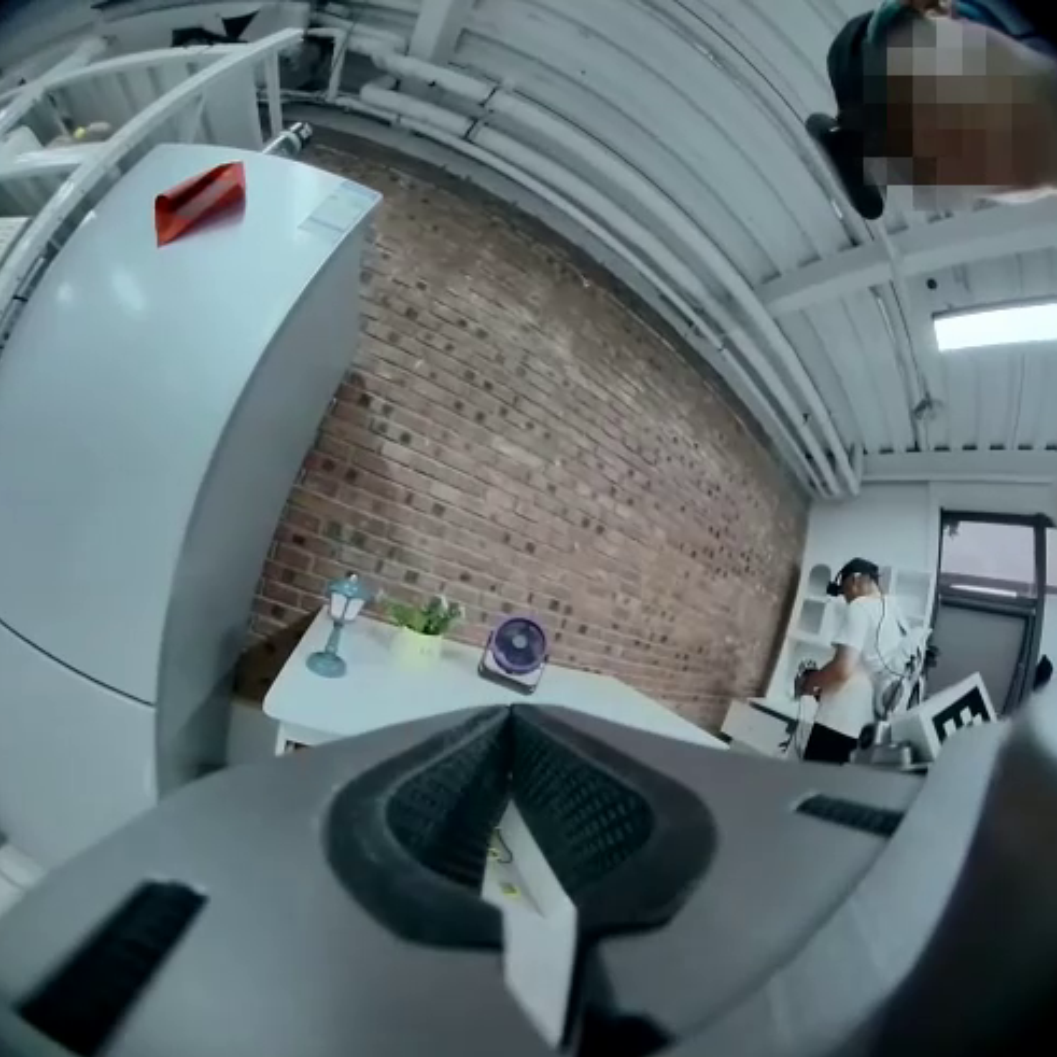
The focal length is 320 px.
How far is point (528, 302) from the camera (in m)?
1.061
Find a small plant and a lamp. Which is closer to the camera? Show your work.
Small plant: at (440, 614), depth ≈ 79.4 cm
Lamp: at (347, 595), depth ≈ 51.8 cm
Compare the depths: 51.8 < 79.4
Closer: lamp
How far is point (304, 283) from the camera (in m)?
0.320
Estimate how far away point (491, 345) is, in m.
1.024
